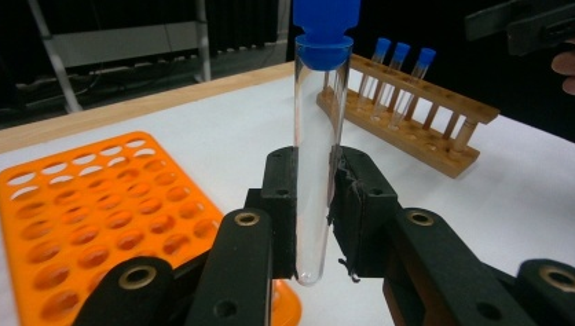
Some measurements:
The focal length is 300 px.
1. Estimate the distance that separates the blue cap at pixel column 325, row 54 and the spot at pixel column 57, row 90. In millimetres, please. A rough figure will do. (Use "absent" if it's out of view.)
2199 mm.
